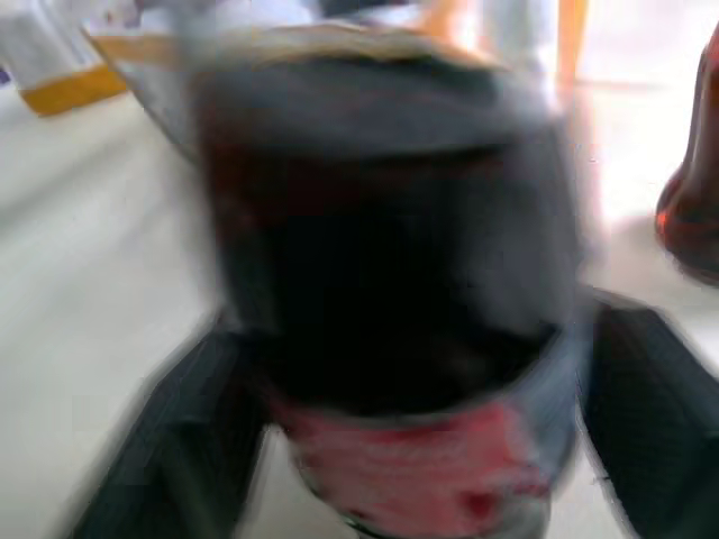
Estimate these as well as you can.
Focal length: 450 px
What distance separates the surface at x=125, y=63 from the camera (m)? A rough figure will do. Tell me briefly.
Roughly 0.25 m.
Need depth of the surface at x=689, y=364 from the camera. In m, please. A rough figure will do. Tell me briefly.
Somewhere near 0.06 m.
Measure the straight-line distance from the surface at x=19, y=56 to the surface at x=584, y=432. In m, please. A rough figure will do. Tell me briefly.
Roughly 0.57 m.
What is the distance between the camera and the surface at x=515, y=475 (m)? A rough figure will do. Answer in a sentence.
It's about 0.06 m away.
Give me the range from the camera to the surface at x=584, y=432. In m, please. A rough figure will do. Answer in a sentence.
It's about 0.07 m away.
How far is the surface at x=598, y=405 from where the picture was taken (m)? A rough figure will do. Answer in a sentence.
That's 0.07 m.
